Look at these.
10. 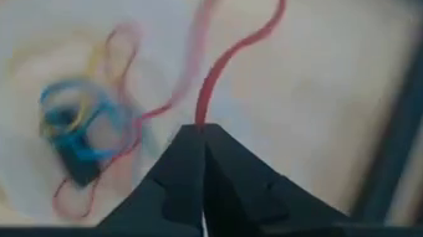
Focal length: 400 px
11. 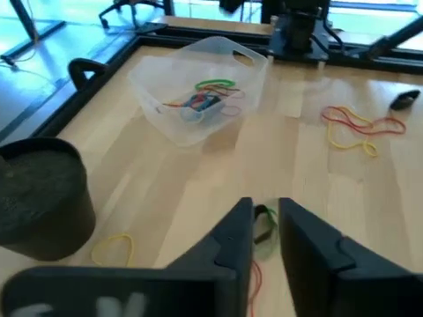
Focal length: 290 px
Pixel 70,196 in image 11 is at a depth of 28.0 centimeters.
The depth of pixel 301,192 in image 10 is 7.1 centimeters.
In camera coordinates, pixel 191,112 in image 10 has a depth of 31.4 centimeters.
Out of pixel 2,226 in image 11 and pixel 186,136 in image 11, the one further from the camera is pixel 186,136 in image 11.
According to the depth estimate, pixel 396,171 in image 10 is 36.2 centimeters from the camera.
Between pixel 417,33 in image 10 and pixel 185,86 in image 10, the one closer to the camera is pixel 185,86 in image 10.
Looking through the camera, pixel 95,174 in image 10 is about 27.7 centimeters away.
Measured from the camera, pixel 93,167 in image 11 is 42.5 centimeters away.
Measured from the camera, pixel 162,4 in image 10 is 30.6 centimeters away.
